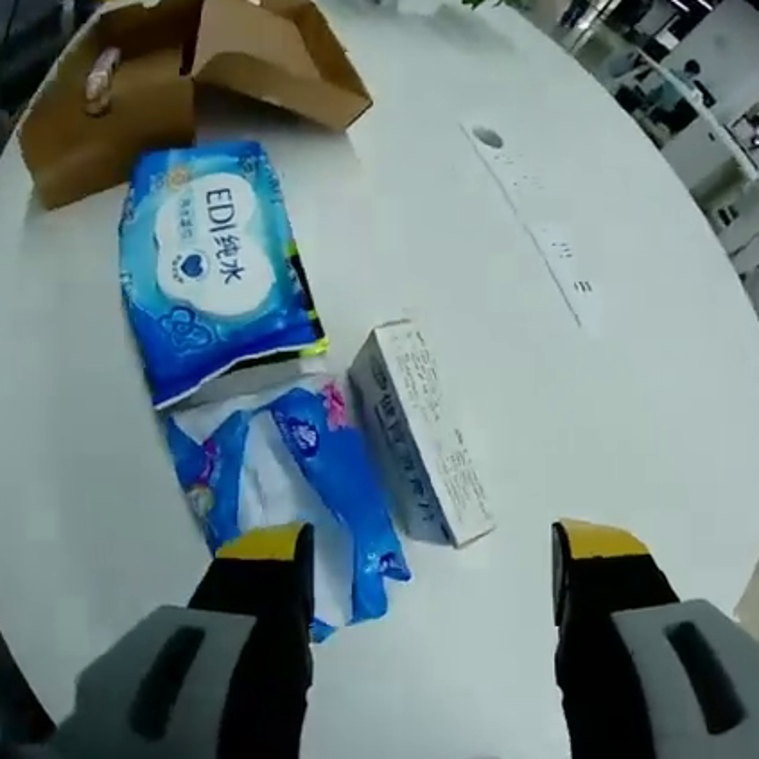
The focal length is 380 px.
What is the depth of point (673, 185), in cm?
61.2
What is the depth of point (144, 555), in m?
0.151
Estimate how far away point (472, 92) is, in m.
0.431
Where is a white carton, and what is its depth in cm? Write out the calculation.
Location: (420, 433)
Edges: (374, 328), (457, 548)
Apparent size = sqrt((457 - 374)**2 + (548 - 328)**2) = 235 px
Real size ~ 11.6 cm
Depth = focal length * real size / apparent size = 380 * 11.6 / 235 = 18.8 cm
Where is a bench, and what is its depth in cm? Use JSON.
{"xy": [646, 350], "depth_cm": 36.5}
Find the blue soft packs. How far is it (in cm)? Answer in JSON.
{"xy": [216, 271], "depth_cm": 19.0}
